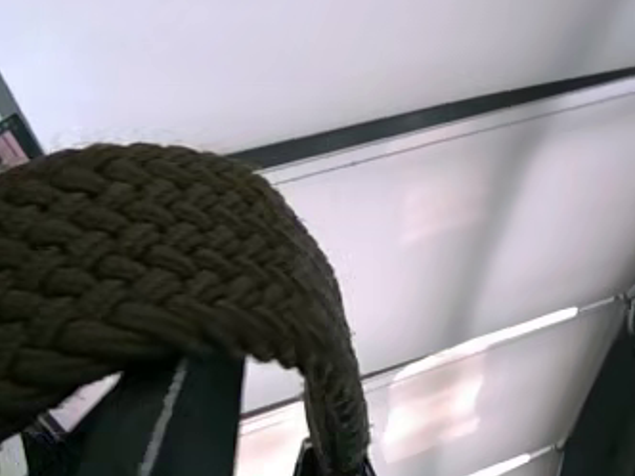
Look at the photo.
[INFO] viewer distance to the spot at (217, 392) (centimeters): 8.3
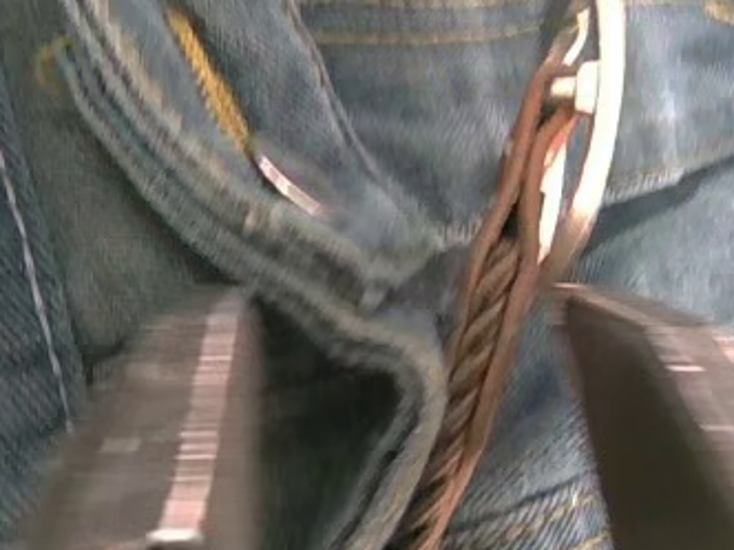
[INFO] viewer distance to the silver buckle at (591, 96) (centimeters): 9.9
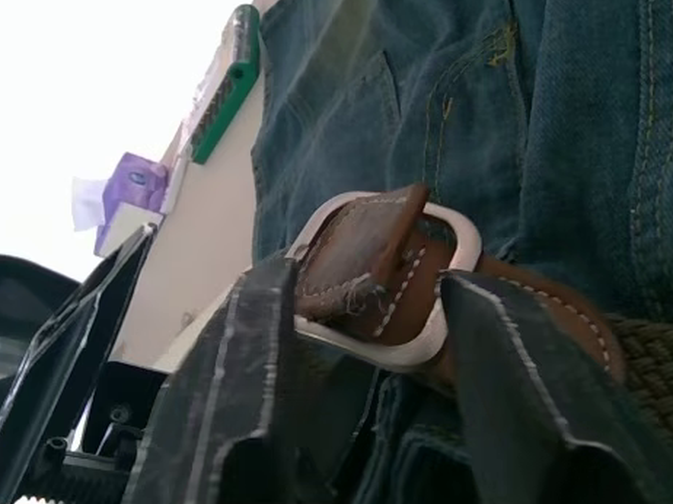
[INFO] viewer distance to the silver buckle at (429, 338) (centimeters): 11.0
